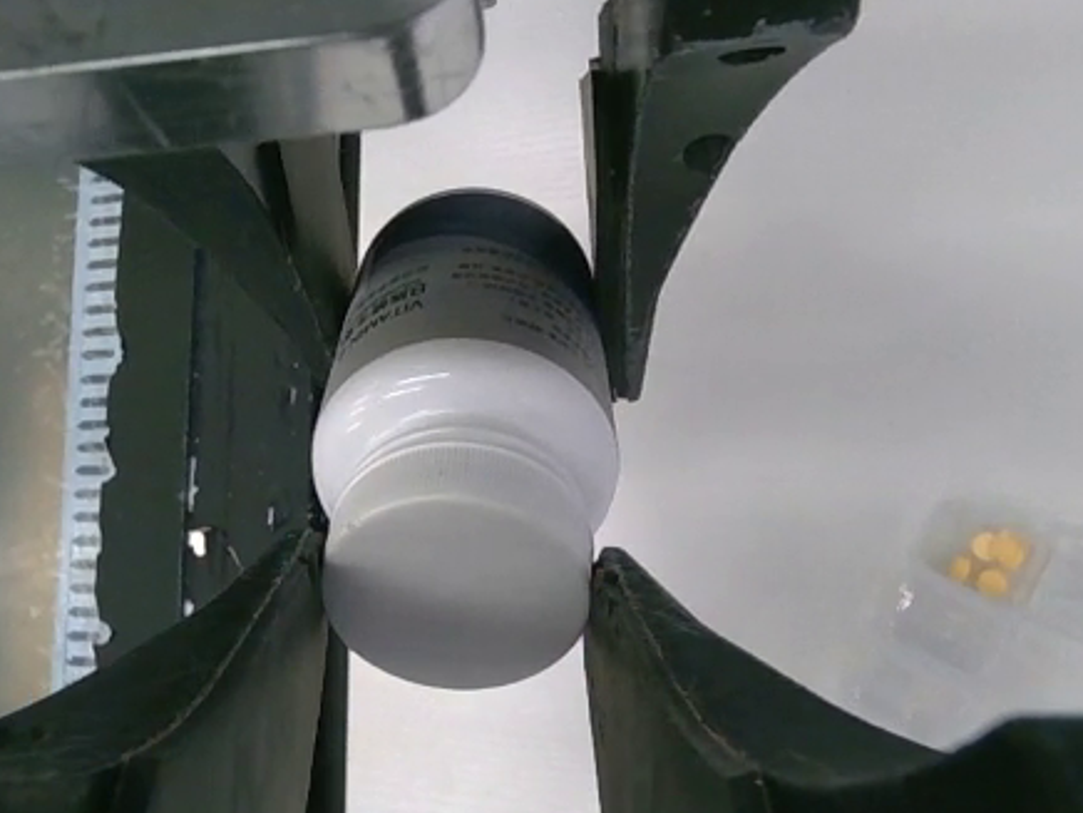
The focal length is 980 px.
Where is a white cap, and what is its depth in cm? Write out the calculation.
Position in the image: (460, 540)
Endpoints: (325, 554), (587, 577)
Size in pixels = sqrt((587 - 325)^2 + (577 - 554)^2) = 263 px
True size: about 3.6 cm
Depth = focal length * true size / size in pixels = 980 * 3.6 / 263 = 13.4 cm
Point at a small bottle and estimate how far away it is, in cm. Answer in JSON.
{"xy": [465, 446], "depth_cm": 13.7}
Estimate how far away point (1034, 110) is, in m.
0.367
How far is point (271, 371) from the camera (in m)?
0.435
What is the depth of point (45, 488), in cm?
45.6
